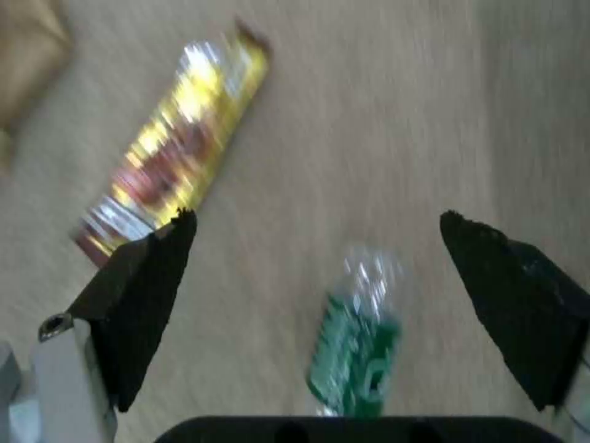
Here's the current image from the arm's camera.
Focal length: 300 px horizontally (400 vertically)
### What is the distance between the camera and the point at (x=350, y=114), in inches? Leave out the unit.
11.2

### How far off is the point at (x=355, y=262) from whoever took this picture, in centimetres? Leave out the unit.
27.3

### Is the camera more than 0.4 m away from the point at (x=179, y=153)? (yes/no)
No.

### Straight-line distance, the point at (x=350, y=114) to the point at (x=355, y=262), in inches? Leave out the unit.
4.1

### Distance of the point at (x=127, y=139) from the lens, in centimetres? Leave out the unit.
29.1

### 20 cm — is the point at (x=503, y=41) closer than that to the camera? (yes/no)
No.

